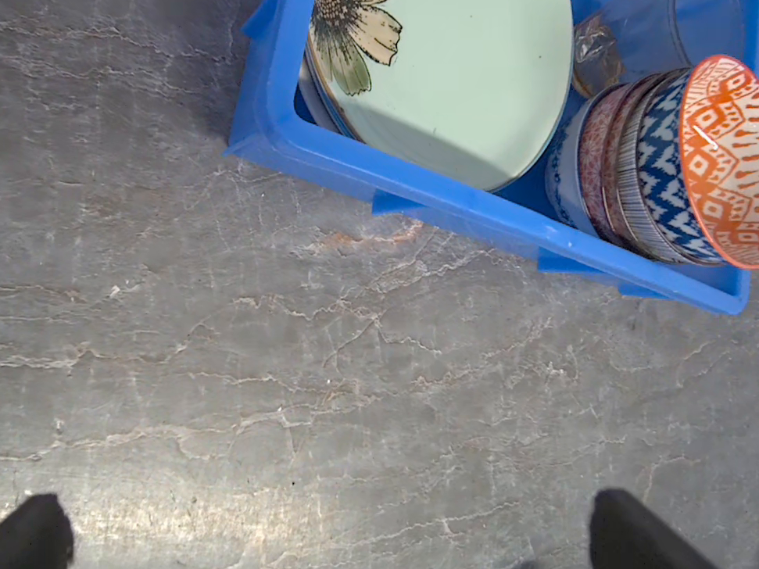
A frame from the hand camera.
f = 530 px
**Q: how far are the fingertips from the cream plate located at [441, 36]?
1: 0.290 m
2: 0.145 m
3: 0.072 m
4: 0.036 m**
1

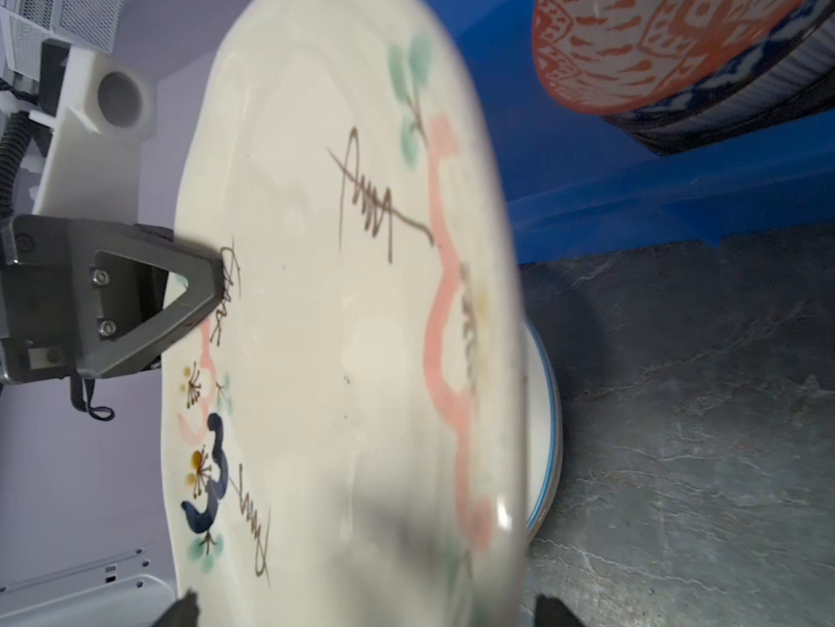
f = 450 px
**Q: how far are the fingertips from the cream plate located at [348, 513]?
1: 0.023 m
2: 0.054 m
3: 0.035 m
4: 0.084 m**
1

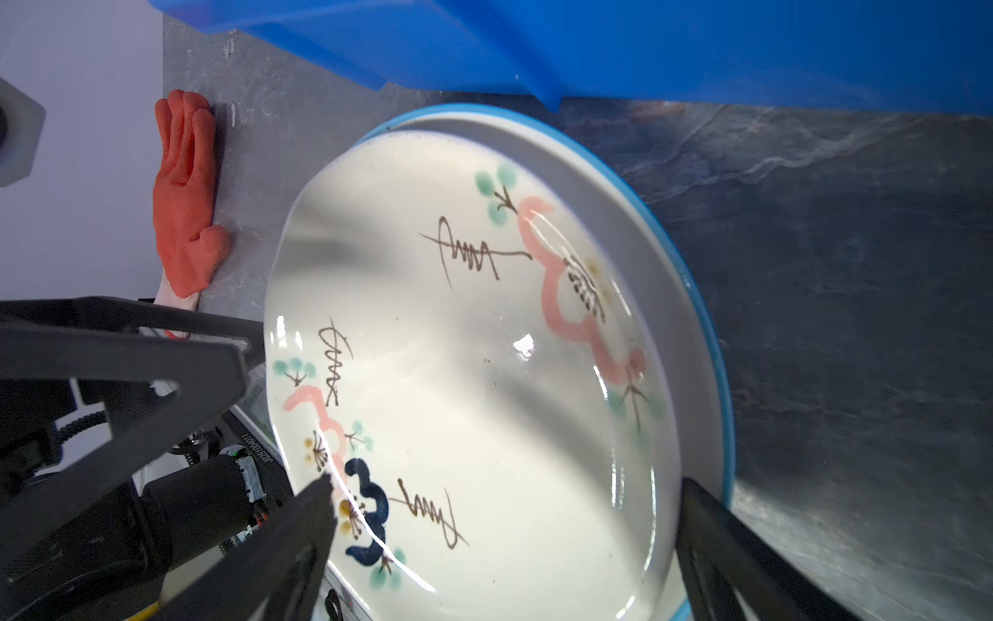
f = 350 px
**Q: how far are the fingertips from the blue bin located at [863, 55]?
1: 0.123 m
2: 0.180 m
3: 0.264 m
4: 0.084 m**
1

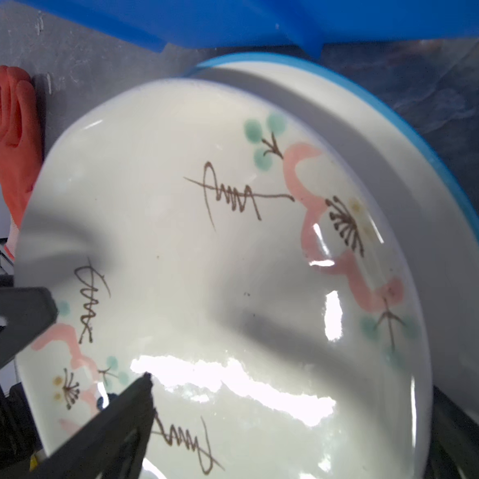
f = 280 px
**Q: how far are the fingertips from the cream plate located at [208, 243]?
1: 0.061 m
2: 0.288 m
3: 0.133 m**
1

